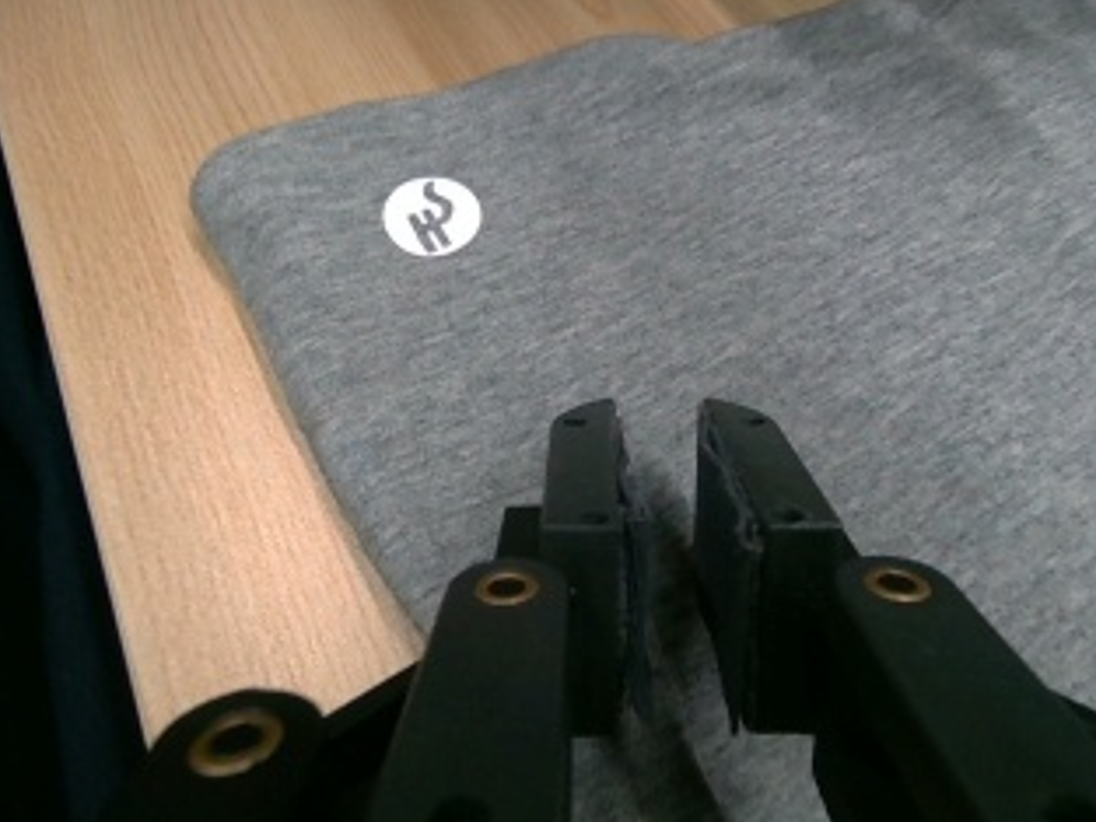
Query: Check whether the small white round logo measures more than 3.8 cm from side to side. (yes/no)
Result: No
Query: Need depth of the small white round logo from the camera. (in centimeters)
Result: About 16.0 cm
